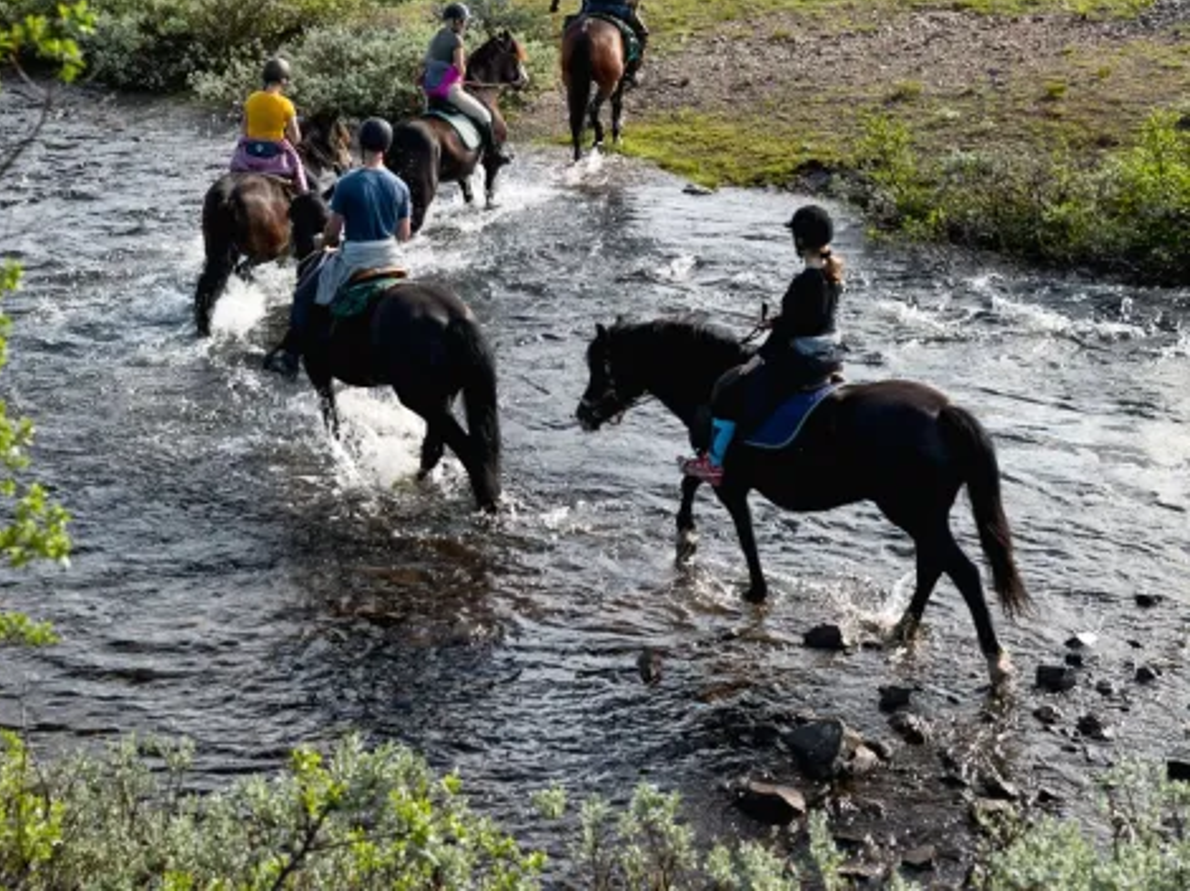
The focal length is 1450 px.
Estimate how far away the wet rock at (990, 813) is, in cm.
740.2
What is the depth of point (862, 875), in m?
7.014
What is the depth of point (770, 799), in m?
7.508
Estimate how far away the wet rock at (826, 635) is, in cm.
928.9
